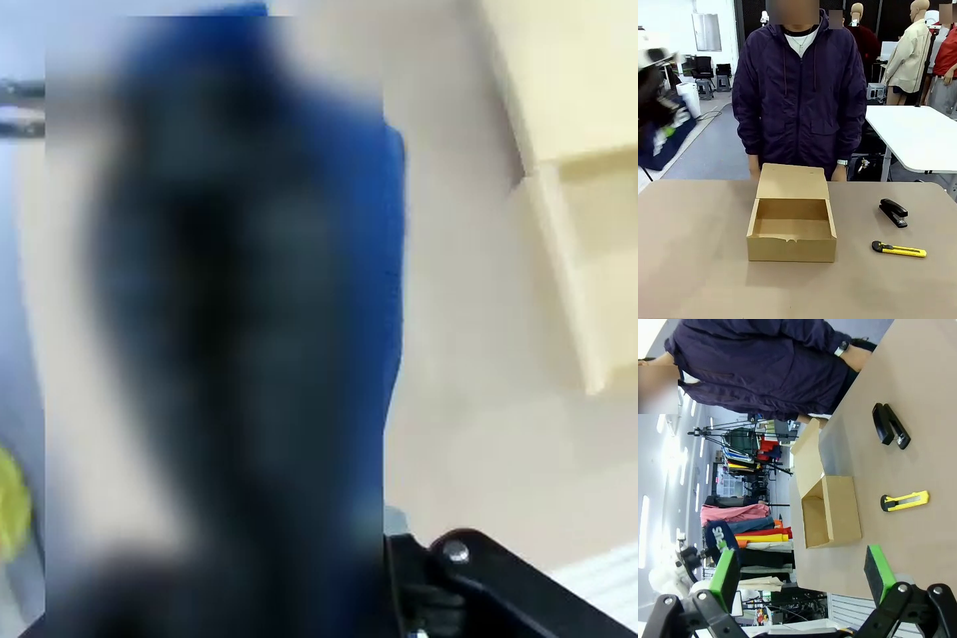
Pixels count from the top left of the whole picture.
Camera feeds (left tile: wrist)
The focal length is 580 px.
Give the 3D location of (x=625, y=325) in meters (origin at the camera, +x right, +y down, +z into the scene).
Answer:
(0.290, 0.007, 0.501)

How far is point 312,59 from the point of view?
548mm

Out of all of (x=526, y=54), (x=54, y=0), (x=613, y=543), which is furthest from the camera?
(x=54, y=0)

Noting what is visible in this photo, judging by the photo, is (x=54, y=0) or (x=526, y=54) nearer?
(x=526, y=54)

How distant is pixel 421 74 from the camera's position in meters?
0.54

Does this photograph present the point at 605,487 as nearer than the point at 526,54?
No

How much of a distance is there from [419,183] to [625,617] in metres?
0.58

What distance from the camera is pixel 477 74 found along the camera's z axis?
0.53m

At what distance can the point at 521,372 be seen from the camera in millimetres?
509

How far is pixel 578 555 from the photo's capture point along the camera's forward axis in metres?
0.49

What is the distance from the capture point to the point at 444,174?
529mm

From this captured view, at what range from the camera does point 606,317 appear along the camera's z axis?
0.50 metres

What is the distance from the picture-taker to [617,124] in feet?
1.41

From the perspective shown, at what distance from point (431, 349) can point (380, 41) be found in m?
0.31

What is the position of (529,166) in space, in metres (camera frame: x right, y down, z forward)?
(0.169, -0.121, 0.437)

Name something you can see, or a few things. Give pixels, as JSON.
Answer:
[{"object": "pouch", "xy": [252, 320]}]

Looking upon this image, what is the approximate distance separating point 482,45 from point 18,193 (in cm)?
51.4

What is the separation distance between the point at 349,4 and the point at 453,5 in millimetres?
110
